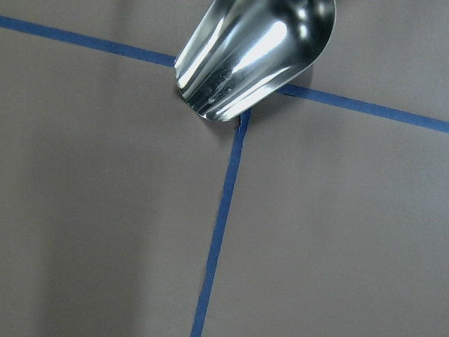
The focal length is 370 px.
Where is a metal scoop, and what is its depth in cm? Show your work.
Position in the image: (249, 47)
Endpoints: (176, 60), (314, 60)
Apparent size = 314 - 176 = 138 px
Actual size ~ 11.9 cm
Distance from the camera = focal length * actual size / apparent size = 370 * 11.9 / 138 = 31.9 cm
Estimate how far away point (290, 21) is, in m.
0.310
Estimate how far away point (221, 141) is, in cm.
34.5
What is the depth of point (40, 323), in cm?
34.5
